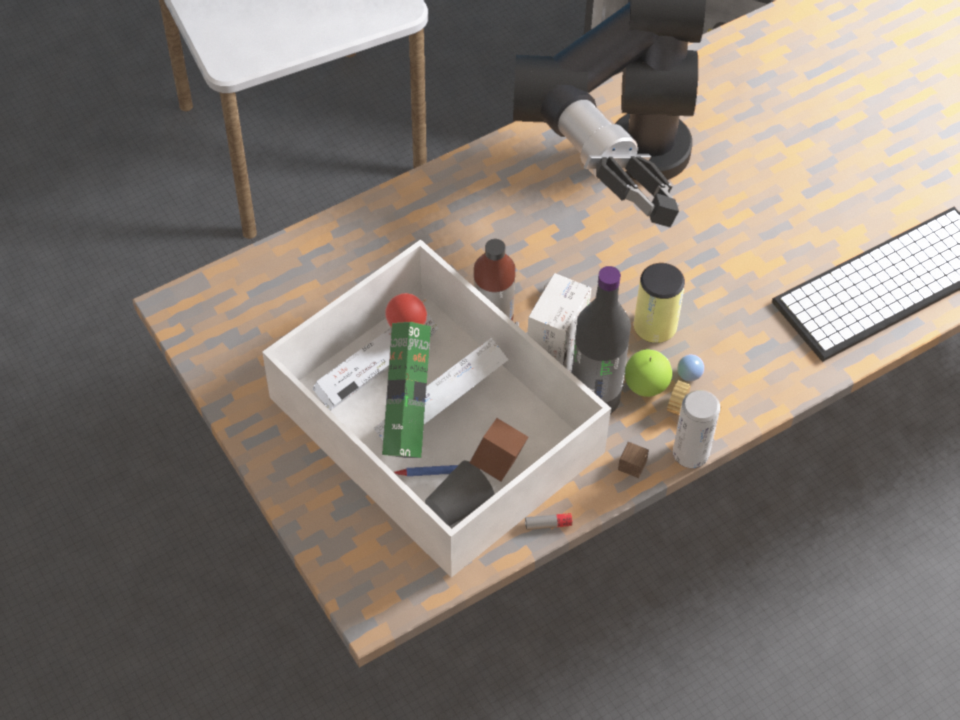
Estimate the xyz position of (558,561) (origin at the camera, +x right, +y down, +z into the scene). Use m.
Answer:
(0.142, 0.363, 3.148)

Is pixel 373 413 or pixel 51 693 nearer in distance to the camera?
pixel 373 413

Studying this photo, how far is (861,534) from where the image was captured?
3185 millimetres

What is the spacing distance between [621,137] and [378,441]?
22.47 inches

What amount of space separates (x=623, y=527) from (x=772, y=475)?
0.998 ft

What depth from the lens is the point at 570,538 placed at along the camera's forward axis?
2453 millimetres

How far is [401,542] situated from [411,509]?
0.088 meters

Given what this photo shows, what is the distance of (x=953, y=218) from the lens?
276.0 cm

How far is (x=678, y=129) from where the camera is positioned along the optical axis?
2834 mm

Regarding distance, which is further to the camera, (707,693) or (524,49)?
(524,49)

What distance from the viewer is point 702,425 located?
2.417 m

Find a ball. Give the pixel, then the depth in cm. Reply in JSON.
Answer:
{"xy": [690, 368], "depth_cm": 257.3}

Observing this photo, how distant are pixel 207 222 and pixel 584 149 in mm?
1218

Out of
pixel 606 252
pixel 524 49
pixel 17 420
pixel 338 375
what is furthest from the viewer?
pixel 524 49

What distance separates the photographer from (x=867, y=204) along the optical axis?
9.173 feet

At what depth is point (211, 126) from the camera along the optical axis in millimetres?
3717

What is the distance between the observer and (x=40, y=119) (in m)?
3.722

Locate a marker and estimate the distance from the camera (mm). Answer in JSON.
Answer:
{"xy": [426, 470], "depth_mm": 2495}

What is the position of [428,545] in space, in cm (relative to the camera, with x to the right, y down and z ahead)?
(-7.1, 25.6, 241.2)
